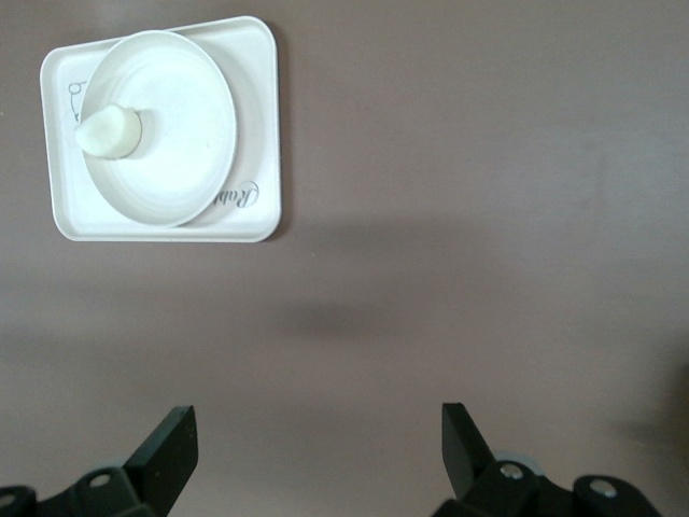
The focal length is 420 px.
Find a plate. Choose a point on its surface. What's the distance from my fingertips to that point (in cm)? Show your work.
Where the fingertips would meet: pixel (319, 412), depth ≈ 16.4 cm
Plate: pixel (156, 72), depth ≈ 44.1 cm
Ahead = object depth - fingertip depth = 44.1 - 16.4 = 27.7 cm
Right of the fingertips ≈ -19.2 cm
Down from the fingertips ≈ -26.0 cm
Distance = √(ahead² + right² + down²) = √(27.7² + (-19.2)² + (-26.0)²) = 42.6 cm
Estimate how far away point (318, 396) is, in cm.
44.1
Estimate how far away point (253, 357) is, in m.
0.457
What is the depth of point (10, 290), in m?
0.558
